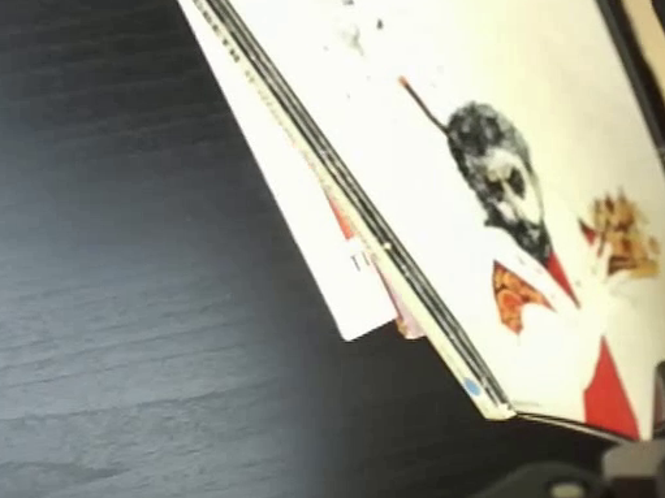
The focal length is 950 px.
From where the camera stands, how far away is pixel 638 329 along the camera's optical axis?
16.5 cm

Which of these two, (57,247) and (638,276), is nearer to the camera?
(638,276)

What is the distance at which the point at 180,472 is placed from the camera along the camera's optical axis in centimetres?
31.1

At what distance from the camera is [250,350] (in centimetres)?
30.7

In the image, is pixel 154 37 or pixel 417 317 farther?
pixel 417 317

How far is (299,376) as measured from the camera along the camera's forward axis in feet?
1.026

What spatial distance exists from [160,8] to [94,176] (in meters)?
0.050

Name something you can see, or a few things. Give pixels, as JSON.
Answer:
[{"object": "thin book cover", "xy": [439, 27]}]

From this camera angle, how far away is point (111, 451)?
30.5 centimetres

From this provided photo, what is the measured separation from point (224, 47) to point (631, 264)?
159 mm

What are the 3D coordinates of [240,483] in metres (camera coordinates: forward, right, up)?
(0.316, -0.029, -0.076)

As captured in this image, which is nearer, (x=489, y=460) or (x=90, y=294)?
(x=90, y=294)

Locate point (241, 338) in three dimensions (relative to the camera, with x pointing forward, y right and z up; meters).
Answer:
(0.306, -0.027, -0.028)

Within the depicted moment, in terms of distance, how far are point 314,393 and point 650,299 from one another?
171 millimetres

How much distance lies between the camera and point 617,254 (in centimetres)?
15.9

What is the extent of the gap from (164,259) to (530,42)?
6.84 inches

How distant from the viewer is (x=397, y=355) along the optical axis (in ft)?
1.044

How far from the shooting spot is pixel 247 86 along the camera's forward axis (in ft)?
0.945
